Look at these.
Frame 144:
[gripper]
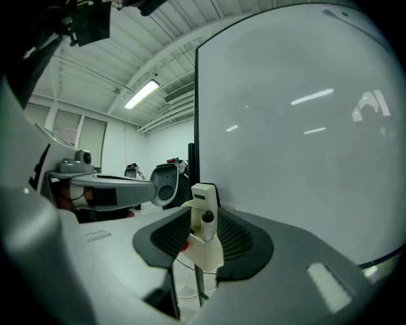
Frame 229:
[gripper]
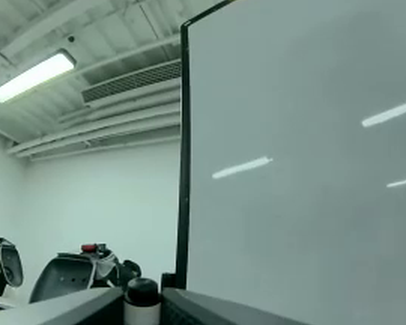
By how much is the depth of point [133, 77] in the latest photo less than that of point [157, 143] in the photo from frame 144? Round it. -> 48in.
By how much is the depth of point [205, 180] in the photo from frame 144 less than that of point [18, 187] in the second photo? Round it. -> 101in.
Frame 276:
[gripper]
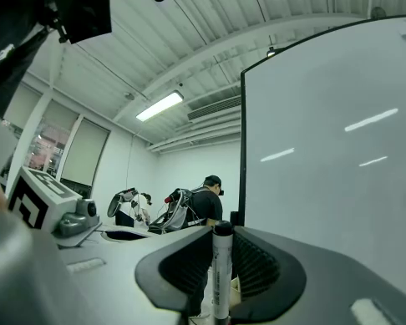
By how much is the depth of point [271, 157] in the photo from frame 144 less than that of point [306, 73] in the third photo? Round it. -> 3in.
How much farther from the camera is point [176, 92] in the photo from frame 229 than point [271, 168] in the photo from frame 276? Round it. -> 71in.
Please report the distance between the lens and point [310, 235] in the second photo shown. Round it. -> 10in.
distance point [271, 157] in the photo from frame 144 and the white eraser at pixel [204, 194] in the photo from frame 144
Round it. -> 6in.
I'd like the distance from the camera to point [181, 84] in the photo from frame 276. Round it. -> 73in.
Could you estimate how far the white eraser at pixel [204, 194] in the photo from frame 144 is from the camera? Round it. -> 7in.
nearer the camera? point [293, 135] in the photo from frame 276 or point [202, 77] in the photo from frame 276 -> Point [293, 135] in the photo from frame 276.
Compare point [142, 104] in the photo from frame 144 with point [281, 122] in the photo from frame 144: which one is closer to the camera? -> Point [281, 122] in the photo from frame 144.
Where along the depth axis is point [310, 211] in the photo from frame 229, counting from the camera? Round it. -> 11in.
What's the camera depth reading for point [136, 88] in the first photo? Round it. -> 63in.
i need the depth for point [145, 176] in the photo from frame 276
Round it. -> 140in.
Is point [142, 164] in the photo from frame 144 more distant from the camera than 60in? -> Yes.
